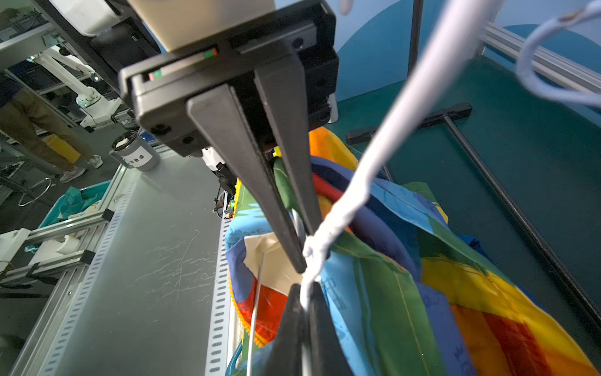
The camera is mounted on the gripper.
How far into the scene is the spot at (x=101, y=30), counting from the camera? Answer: ~11.3 inches
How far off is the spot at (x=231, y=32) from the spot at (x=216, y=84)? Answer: ~1.0 inches
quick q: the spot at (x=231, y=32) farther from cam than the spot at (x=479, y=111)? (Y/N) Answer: N
